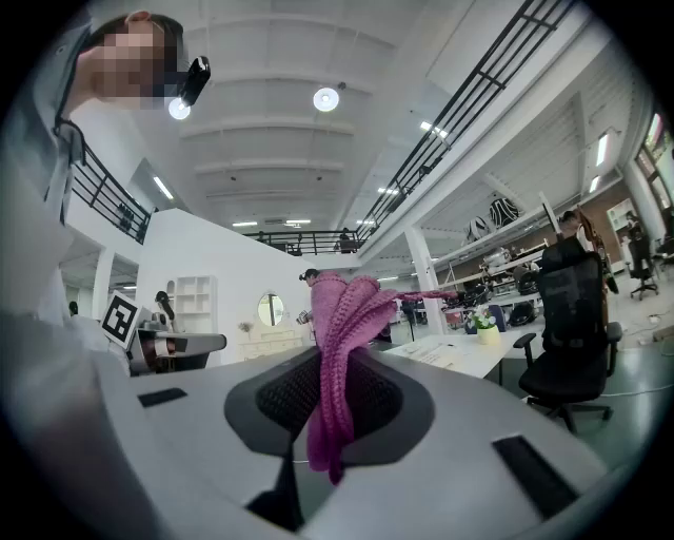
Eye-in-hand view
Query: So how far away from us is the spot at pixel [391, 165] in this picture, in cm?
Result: Roughly 529.5 centimeters.
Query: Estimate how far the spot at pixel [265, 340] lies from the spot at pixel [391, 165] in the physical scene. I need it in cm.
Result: 677.1 centimeters
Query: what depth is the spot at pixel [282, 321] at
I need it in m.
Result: Estimated at 2.717 meters.
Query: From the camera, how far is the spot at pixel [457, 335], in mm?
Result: 865 millimeters, roughly.
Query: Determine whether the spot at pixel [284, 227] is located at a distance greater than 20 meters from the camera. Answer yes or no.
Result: no
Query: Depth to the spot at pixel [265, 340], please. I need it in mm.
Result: 2461 millimeters, roughly.
